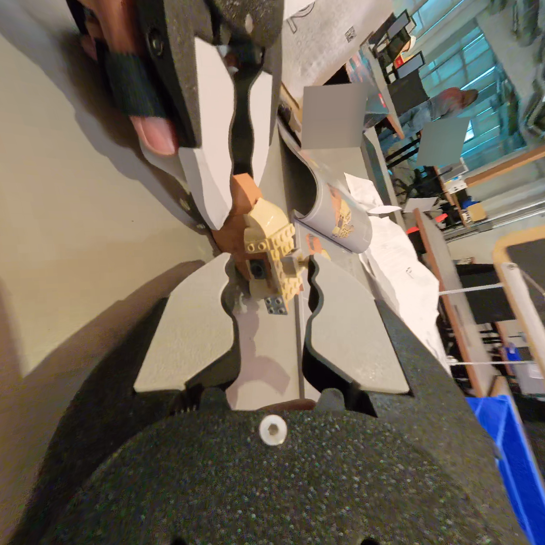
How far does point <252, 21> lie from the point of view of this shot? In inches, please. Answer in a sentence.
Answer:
The depth of point <252, 21> is 4.4 in.
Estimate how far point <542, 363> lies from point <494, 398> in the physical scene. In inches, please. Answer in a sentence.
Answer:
Going straight from point <494, 398> to point <542, 363> covers 7.3 in.
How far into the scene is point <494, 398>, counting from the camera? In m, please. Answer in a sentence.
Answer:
The distance between the lens and point <494, 398> is 0.295 m.
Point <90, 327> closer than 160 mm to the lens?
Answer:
yep
